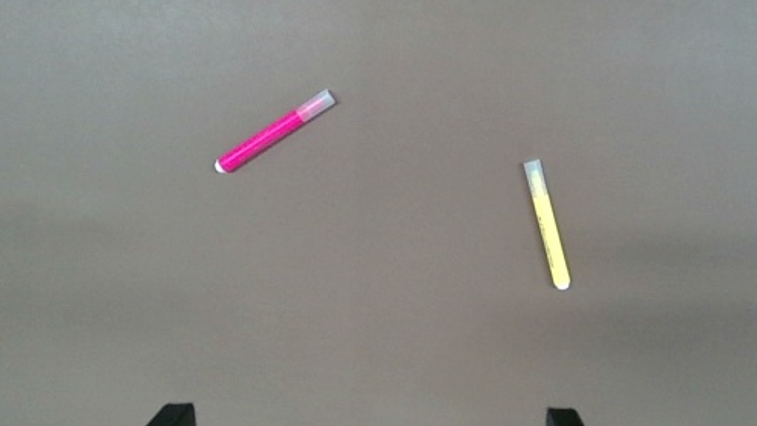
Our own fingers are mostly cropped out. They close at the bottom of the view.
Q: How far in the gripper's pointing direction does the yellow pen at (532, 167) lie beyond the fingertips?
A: 424 mm
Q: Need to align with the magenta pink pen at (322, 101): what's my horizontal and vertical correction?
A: Left 75 mm and up 111 mm
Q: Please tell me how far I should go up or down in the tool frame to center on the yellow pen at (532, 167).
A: Up 47 mm
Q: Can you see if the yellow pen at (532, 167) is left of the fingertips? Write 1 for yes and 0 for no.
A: 0
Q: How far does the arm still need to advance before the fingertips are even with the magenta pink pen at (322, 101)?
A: 425 mm
